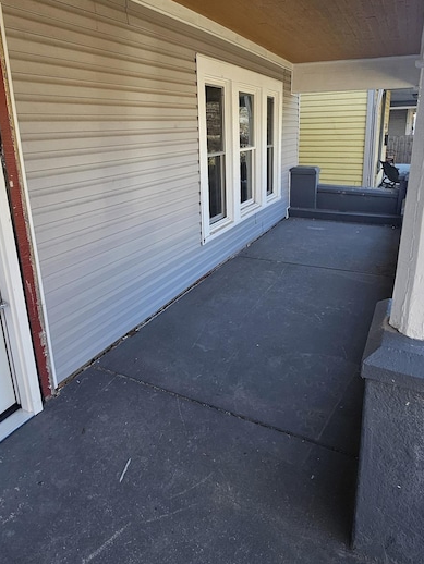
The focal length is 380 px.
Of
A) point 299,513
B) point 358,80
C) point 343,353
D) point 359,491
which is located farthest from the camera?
point 358,80

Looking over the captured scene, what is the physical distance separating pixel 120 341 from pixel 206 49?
2943mm

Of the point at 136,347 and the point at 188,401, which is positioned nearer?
the point at 188,401

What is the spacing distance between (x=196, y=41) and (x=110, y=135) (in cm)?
161

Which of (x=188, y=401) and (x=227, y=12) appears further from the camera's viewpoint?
(x=227, y=12)

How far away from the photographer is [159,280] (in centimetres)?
348

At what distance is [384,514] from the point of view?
1472 mm

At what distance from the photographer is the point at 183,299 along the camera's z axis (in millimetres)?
3797

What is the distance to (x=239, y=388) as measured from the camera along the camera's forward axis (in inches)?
100

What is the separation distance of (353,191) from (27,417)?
588 cm

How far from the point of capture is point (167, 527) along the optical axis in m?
1.76

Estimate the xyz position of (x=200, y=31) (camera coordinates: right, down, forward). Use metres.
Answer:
(-0.12, -2.44, 3.35)

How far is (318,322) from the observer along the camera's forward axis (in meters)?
3.28

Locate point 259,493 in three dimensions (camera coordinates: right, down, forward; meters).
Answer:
(0.22, 0.94, 1.88)

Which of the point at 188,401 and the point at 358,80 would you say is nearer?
the point at 188,401

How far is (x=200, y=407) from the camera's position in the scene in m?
2.39

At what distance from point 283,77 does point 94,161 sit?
4536 mm

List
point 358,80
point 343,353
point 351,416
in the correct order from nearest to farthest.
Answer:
point 351,416
point 343,353
point 358,80

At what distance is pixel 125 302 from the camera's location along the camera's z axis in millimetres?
3083

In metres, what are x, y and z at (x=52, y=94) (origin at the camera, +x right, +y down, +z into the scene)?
(-0.94, -1.12, 2.13)

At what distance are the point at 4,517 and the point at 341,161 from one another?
884cm

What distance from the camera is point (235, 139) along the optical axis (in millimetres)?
4417

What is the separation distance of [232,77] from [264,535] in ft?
13.7
